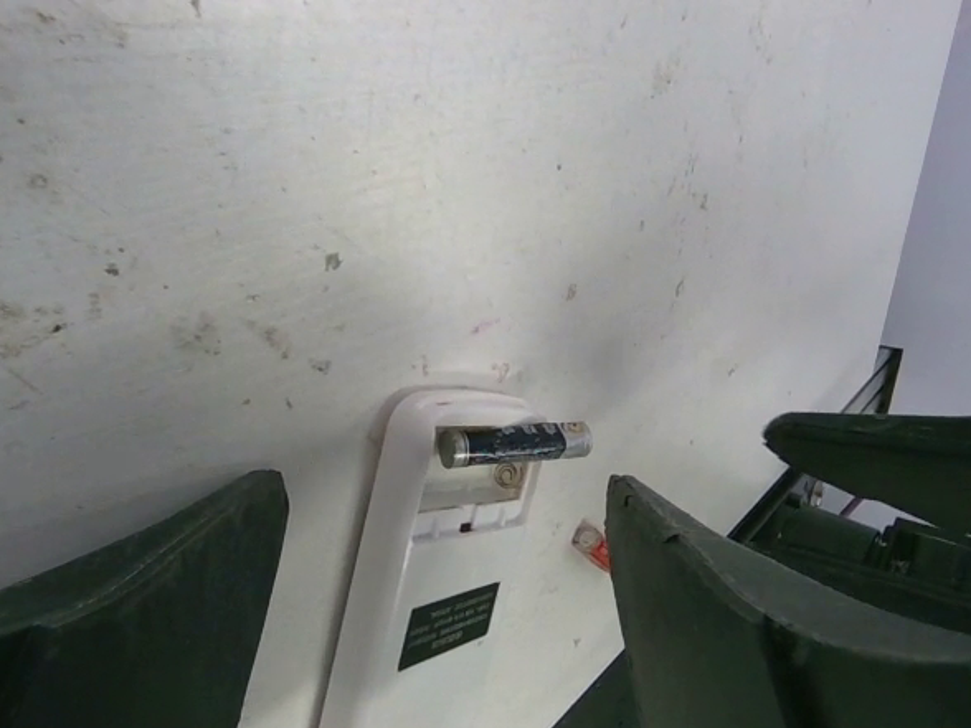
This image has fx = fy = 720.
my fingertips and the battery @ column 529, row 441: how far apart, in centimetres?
4.5

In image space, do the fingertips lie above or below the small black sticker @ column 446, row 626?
Above

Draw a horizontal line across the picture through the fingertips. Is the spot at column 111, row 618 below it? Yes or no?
Yes

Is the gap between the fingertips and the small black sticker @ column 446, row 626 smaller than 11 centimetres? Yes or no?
Yes

